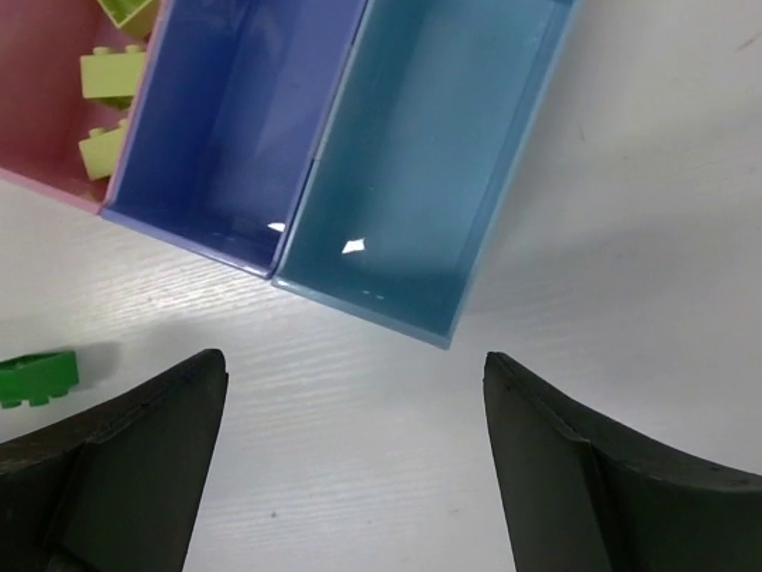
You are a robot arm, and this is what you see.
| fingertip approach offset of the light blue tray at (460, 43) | 18.5 cm |
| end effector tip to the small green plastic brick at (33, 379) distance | 20.7 cm |
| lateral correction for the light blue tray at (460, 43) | Right 4.7 cm |
